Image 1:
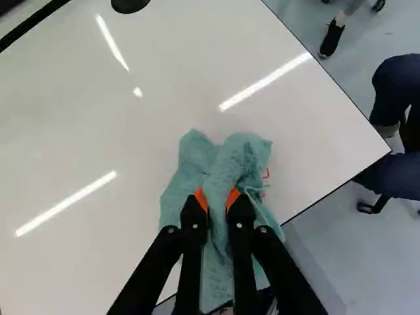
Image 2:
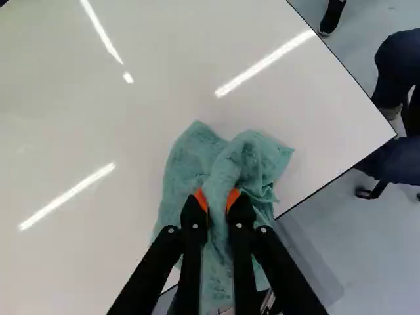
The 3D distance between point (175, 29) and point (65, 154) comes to 9.8 inches.
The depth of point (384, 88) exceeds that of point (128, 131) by 16.7 inches.
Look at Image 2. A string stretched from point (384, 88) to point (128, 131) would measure 39.0 inches.
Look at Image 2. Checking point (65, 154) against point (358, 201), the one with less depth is point (65, 154).
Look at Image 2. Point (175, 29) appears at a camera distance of 9.3 inches.
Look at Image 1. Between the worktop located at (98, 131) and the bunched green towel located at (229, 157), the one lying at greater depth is the worktop.
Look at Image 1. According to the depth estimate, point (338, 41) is 40.6 inches from the camera.
